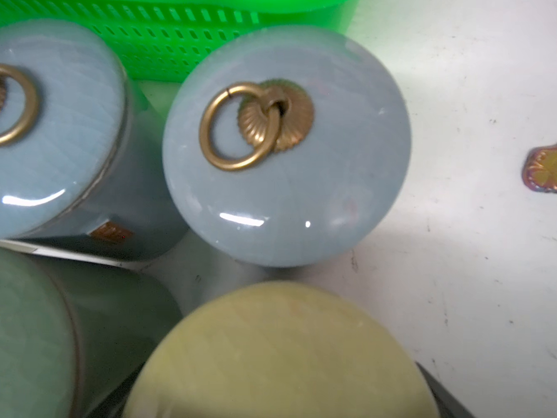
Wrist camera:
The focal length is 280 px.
In the plane at right angles to the fingers, the tool must move to align with the tea canister at (x=283, y=357) by 0.00 m right and 0.03 m up.
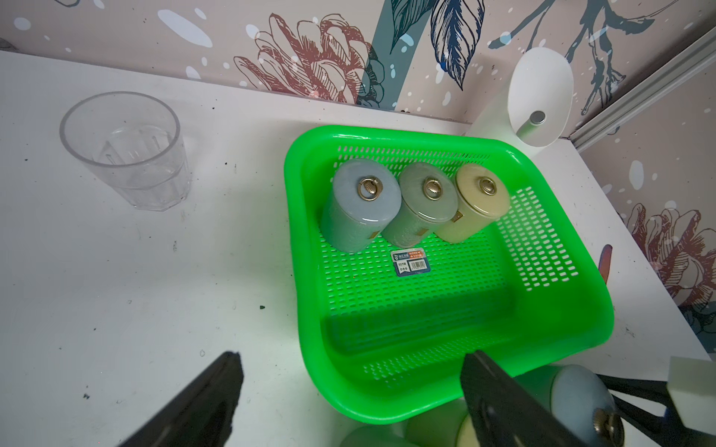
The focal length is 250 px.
In the plane at right angles to the fingers, the tool must move to align with the blue-grey tea canister at (x=577, y=395) by 0.20 m right and 0.15 m down.
